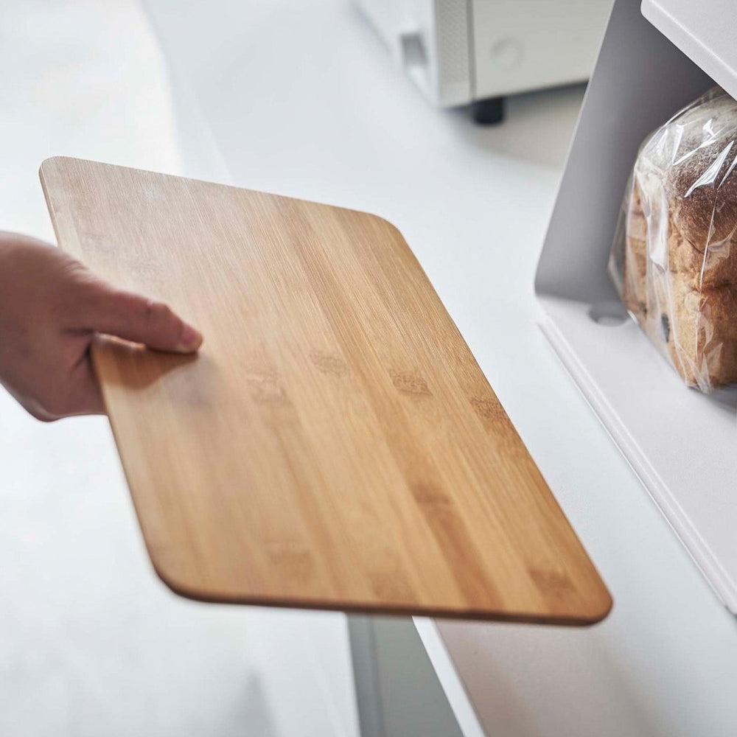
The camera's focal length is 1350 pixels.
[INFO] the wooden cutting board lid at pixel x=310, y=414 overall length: 0.370 metres.
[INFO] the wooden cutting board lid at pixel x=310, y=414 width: 0.205 metres.
